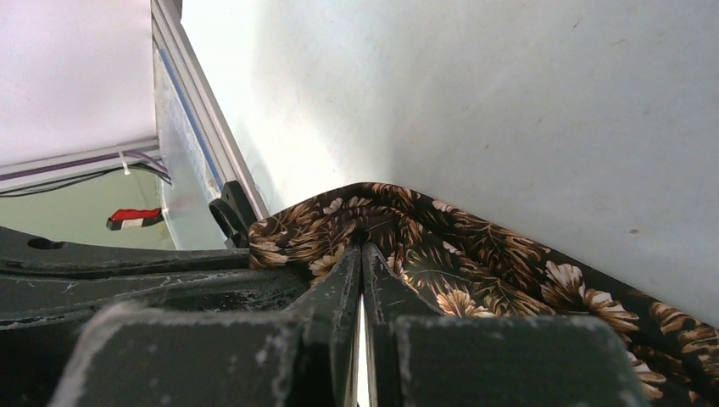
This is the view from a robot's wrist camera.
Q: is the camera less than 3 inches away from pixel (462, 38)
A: No
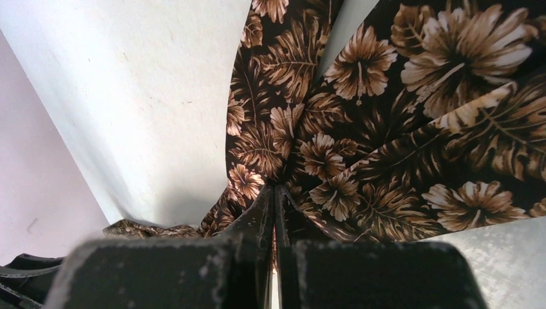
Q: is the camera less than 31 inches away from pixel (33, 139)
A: Yes
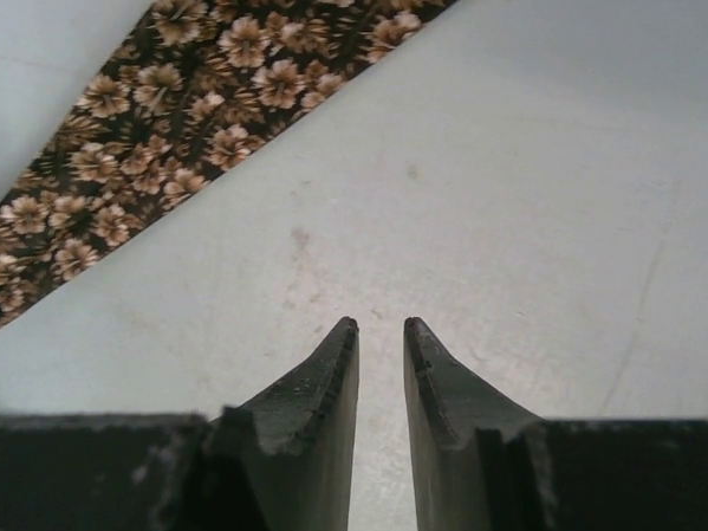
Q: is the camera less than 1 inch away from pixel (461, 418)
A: No
